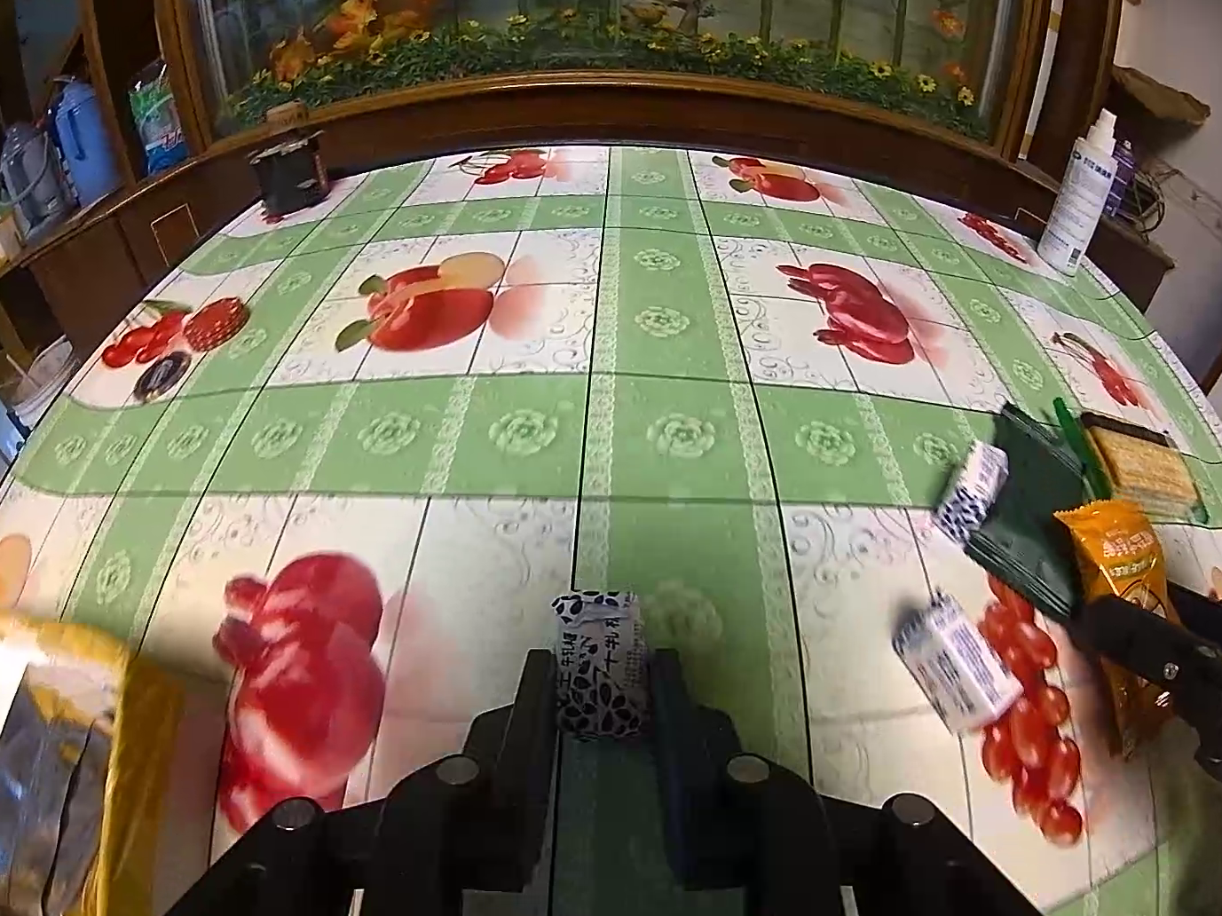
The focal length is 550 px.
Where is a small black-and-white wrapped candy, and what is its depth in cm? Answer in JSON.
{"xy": [597, 642], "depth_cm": 12.0}
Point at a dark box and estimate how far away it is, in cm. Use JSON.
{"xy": [289, 173], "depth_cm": 30.8}
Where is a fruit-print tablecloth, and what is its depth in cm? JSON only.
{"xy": [679, 438], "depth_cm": 17.9}
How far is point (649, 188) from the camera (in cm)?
31.9
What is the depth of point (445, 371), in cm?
20.1
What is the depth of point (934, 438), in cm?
18.4
